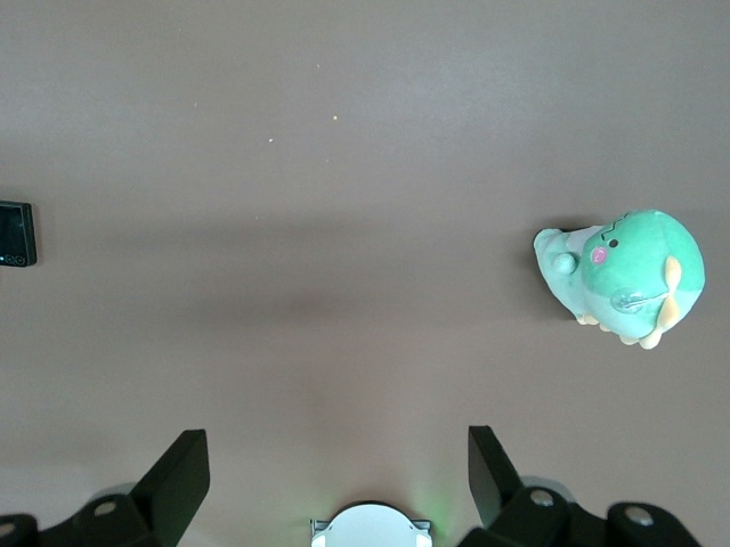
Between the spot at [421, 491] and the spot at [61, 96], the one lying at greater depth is the spot at [421, 491].
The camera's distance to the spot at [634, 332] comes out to 0.42 metres.
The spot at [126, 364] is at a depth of 0.62 metres.
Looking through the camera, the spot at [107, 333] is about 0.61 metres away.
